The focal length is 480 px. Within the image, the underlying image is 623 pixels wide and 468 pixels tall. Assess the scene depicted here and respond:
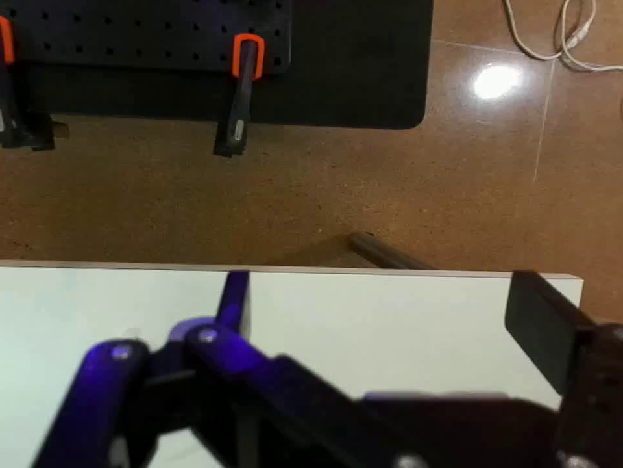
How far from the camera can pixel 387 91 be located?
1.764ft

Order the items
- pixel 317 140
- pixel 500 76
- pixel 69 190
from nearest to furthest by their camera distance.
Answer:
pixel 69 190 → pixel 317 140 → pixel 500 76

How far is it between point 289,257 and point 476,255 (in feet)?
2.11

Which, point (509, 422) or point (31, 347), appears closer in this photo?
point (509, 422)

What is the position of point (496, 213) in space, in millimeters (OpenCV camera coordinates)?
(613, -68, 1615)

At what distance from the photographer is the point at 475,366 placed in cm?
69.1

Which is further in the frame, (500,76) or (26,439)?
(500,76)

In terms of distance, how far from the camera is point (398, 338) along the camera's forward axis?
648mm

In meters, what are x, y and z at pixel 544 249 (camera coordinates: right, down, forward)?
(0.805, 0.055, 1.692)

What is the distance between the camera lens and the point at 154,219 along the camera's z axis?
4.332ft

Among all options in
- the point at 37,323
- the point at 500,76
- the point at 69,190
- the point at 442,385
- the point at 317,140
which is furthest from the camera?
the point at 500,76

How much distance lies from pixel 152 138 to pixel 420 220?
85.1 centimetres

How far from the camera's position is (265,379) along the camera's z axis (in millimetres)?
91

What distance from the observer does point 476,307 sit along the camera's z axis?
673 mm

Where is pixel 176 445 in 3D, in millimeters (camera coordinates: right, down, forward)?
(-169, 265, 589)

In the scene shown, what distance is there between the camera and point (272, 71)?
1.628ft

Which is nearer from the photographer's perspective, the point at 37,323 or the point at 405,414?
the point at 405,414

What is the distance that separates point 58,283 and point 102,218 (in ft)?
2.71

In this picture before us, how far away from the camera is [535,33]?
1.53m

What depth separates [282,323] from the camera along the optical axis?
23.53 inches

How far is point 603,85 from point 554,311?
181.9 centimetres

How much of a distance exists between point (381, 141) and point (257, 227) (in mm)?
459

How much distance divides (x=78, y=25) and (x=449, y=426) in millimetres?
499
